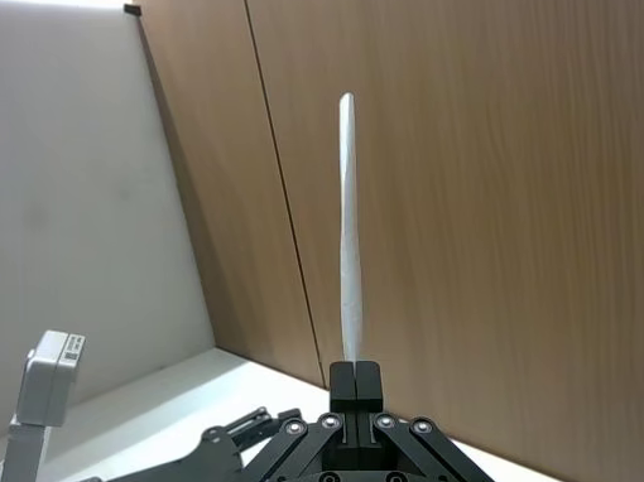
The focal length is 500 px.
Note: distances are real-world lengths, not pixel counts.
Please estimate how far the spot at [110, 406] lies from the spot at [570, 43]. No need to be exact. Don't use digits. eighty-five centimetres
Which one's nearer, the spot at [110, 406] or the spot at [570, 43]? the spot at [570, 43]
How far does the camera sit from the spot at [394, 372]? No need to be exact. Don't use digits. sixty-two centimetres
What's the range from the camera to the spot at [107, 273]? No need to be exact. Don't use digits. ninety-one centimetres
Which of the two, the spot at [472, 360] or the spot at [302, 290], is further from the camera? the spot at [302, 290]
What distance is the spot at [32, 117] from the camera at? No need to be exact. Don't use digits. eighty-two centimetres
